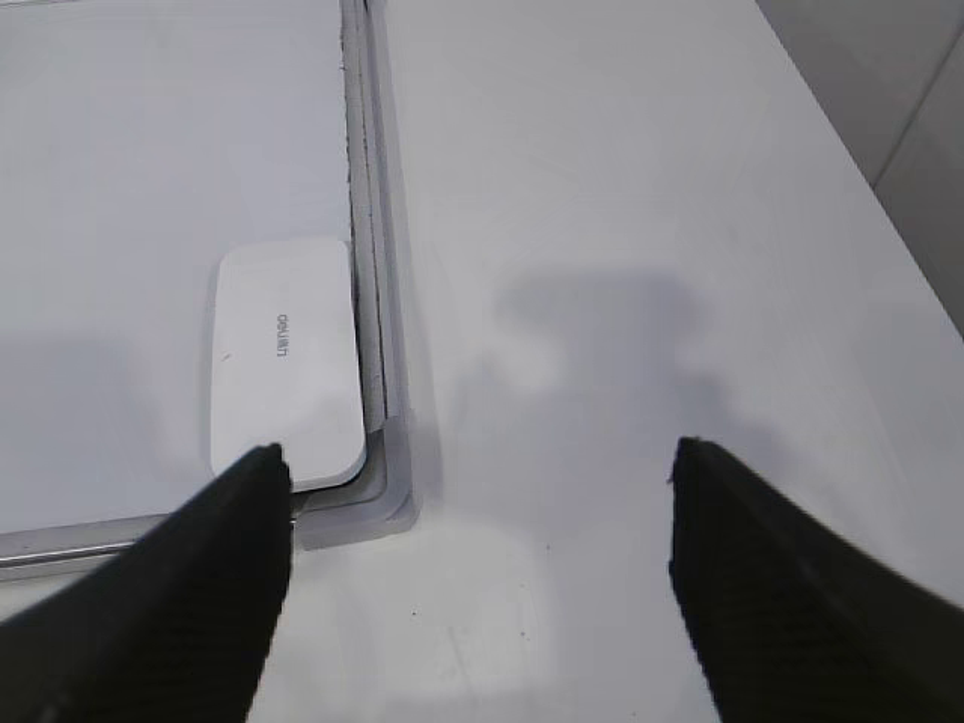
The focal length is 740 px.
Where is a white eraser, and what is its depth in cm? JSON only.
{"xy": [286, 384], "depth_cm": 31.3}
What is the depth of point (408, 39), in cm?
52.5
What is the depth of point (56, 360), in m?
0.358
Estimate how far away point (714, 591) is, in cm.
10.2
